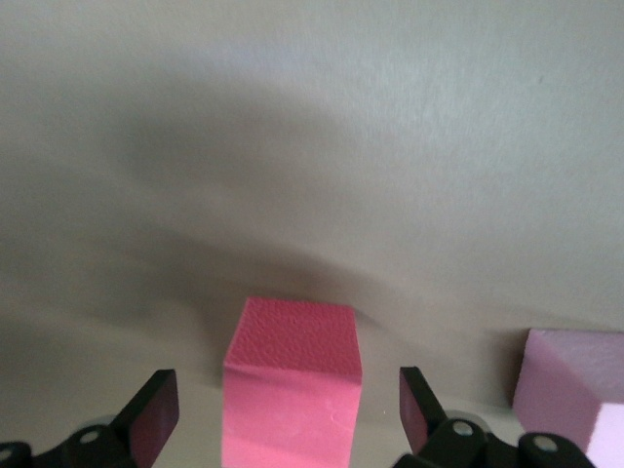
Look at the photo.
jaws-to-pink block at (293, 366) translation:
Right 0.2 cm, up 0.6 cm, back 0.6 cm
